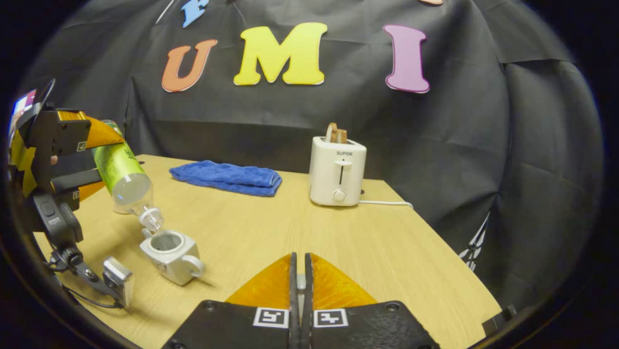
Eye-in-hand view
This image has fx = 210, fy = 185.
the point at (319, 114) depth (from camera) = 64cm
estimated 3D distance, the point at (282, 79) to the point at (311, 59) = 13cm
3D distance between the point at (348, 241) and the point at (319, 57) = 64cm
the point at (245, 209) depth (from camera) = 43cm
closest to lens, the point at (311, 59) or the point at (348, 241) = the point at (348, 241)
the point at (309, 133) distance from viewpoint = 66cm
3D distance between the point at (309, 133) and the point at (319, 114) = 8cm
